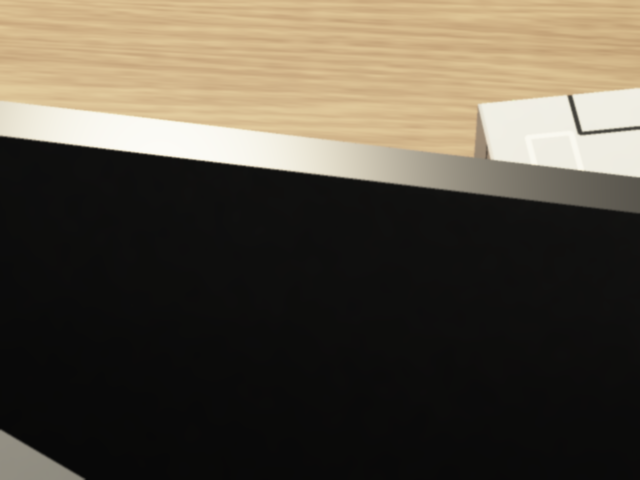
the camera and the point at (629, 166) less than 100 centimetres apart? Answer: Yes.
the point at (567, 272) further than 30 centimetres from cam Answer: Yes.
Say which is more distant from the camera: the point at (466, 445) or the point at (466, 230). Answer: The point at (466, 445).
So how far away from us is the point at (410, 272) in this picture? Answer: ~37.2 centimetres.
